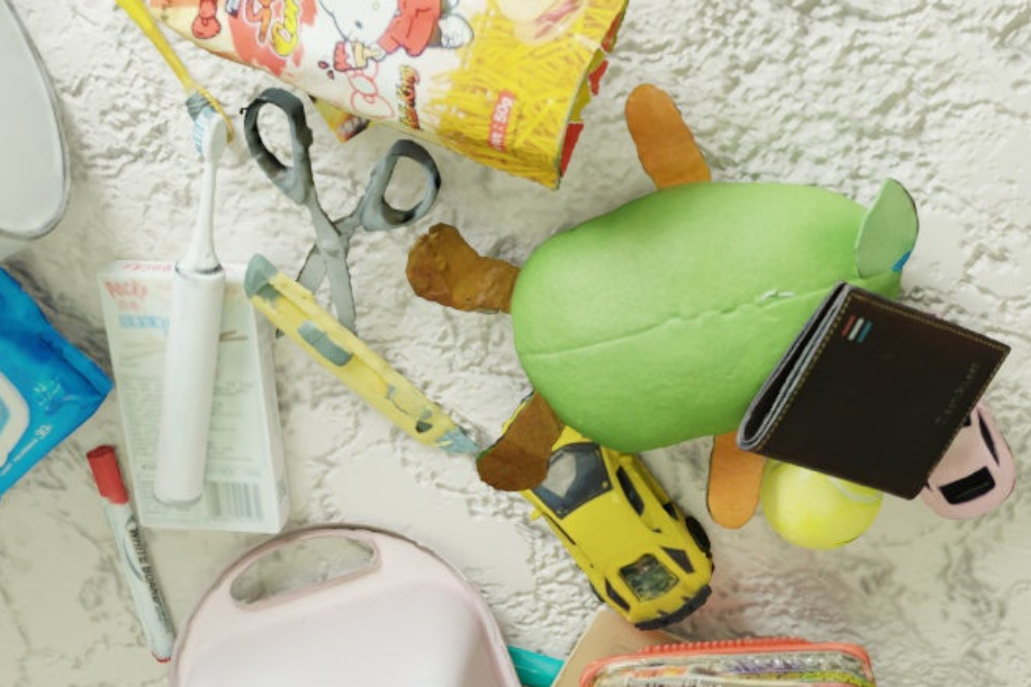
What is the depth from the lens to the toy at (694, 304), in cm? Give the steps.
Opposite edges: (481, 478), (912, 201)
Actual size across the line of sight: about 25.6 cm
Size in pixels = sqrt((912 - 481)^2 + (478 - 201)^2) = 512 px
Focal length: about 1440 px
Distance from the camera = focal length * actual size / size in pixels = 1440 * 25.6 / 512 = 72.0 cm
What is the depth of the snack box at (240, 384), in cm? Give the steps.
Opposite edges: (173, 263), (201, 529)
Actual size across the line of sight: about 15.0 cm
Size in pixels = sqrt((201 - 173)^2 + (529 - 263)^2) = 267 px
Distance from the camera = focal length * actual size / size in pixels = 1440 * 15.0 / 267 = 80.9 cm
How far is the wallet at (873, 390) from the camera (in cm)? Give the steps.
Opposite edges: (786, 354), (970, 423)
Actual size across the line of sight: about 9.6 cm
Size in pixels = sqrt((970 - 786)^2 + (423 - 354)^2) = 197 px
Distance from the camera = focal length * actual size / size in pixels = 1440 * 9.6 / 197 = 70.2 cm
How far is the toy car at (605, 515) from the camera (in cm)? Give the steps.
Opposite edges: (550, 450), (698, 608)
Actual size across the line of sight: about 12.1 cm
Size in pixels = sqrt((698 - 550)^2 + (608 - 450)^2) = 216 px
Distance from the camera = focal length * actual size / size in pixels = 1440 * 12.1 / 216 = 80.7 cm
